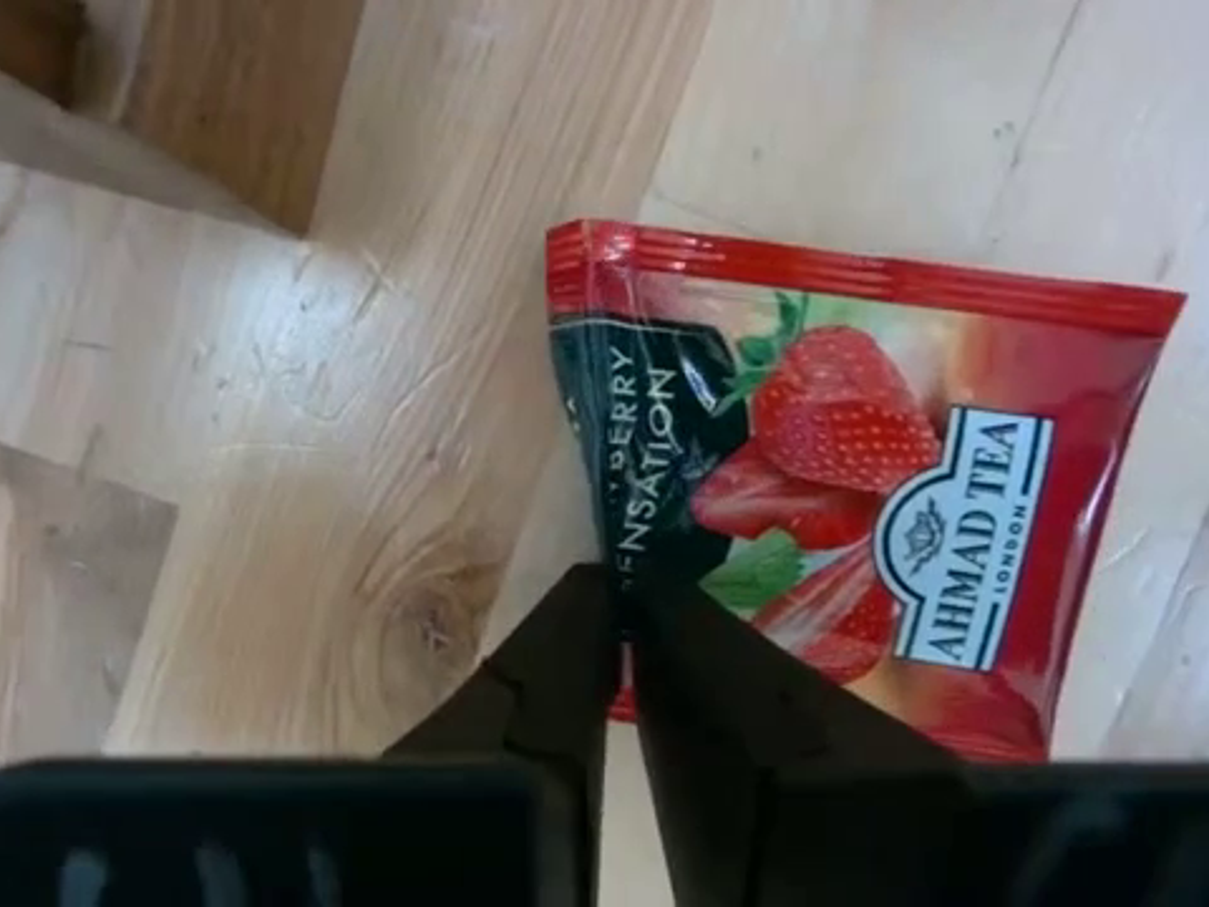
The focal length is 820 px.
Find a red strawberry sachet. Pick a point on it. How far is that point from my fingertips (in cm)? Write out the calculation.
Where the fingertips would meet: pixel (625, 604), depth ≈ 11.0 cm
Red strawberry sachet: pixel (855, 416), depth ≈ 9.4 cm
Forward = object depth - fingertip depth = 9.4 - 11.0 = -1.6 cm
Right of the fingertips ≈ 2.5 cm
Down from the fingertips ≈ -2.4 cm
Distance = √(forward² + right² + down²) = √((-1.6)² + 2.5² + (-2.4)²) = 3.8 cm
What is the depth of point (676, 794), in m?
0.081
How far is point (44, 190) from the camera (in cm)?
9.3
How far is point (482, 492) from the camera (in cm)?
10.0
